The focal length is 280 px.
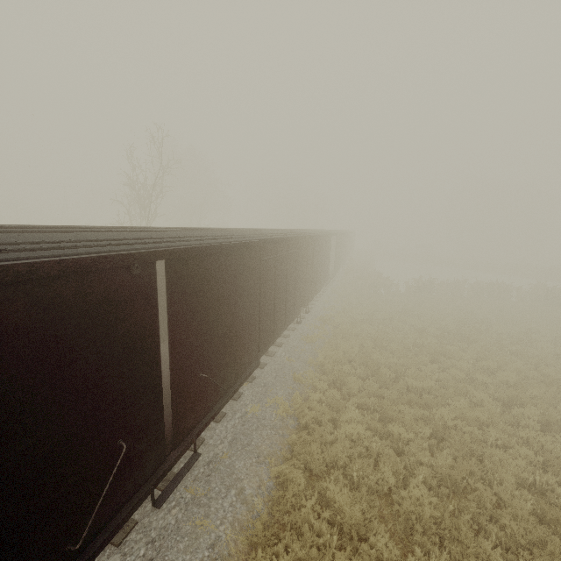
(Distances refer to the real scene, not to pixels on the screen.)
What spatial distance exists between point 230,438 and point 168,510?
6.78 feet

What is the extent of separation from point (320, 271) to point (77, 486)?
15593 millimetres

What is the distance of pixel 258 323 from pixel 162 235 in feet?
13.4

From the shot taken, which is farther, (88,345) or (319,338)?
(319,338)

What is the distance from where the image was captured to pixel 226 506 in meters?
5.41

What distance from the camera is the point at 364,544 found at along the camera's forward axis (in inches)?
195

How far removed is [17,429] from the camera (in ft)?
8.50

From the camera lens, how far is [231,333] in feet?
21.6

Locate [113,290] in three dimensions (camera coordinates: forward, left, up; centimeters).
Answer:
(343, 204, -12)

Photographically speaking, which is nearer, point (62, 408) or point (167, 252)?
point (62, 408)

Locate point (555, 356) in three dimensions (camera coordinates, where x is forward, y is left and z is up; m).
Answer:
(12.73, -12.48, -3.44)

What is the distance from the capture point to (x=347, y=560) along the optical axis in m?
4.48

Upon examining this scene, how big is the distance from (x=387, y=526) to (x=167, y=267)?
6.56 m

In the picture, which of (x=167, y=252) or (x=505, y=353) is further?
(x=505, y=353)

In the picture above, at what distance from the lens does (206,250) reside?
16.5 ft

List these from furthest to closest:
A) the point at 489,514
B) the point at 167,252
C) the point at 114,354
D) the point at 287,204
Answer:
the point at 287,204 > the point at 489,514 > the point at 167,252 > the point at 114,354

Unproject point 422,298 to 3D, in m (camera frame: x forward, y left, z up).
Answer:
(22.39, -11.30, -1.43)

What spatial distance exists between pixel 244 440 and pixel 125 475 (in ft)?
12.0

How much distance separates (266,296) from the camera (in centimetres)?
875

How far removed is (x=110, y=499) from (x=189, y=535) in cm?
207

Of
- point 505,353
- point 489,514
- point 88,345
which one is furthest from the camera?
point 505,353
